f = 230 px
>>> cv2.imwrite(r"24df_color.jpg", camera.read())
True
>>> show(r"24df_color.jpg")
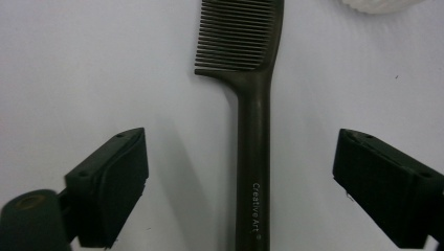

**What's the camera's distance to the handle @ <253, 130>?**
4.9 in

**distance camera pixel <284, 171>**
5.6 in

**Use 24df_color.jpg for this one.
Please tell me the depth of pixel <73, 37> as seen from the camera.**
4.8 in

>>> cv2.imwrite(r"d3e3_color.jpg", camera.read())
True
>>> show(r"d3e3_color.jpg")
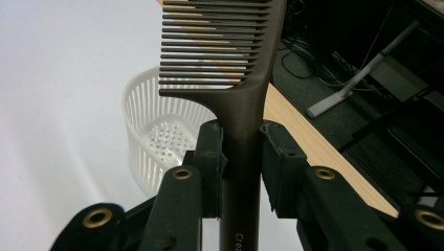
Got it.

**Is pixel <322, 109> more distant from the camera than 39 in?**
Yes

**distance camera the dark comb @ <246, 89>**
3.6 in

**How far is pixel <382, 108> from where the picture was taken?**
64.0 in

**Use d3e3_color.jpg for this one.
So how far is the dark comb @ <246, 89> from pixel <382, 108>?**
75.7 in

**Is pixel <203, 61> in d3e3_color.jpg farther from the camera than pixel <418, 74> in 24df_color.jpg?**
No

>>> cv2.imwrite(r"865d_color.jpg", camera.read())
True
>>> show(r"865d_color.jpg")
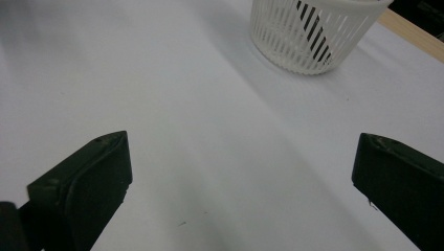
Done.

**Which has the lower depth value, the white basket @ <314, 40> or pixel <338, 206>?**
Pixel <338, 206>

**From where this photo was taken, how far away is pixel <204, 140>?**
8.5 in

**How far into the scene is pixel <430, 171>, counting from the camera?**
2.5 in

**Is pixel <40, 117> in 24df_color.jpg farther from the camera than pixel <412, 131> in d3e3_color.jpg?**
No

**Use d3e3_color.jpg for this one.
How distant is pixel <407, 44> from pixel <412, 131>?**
23.3 in

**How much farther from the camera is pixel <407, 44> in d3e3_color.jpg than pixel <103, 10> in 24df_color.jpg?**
41.0 in

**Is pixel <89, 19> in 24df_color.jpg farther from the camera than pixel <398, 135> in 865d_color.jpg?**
No

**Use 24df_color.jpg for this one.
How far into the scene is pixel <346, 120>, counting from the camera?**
6.1 in

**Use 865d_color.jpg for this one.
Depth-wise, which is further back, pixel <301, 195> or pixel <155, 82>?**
Pixel <155, 82>

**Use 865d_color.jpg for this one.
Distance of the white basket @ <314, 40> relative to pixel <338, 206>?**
6.2 in

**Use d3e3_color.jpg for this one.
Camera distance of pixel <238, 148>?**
3.7 in

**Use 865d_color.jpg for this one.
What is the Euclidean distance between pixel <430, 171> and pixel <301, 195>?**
5.5 in

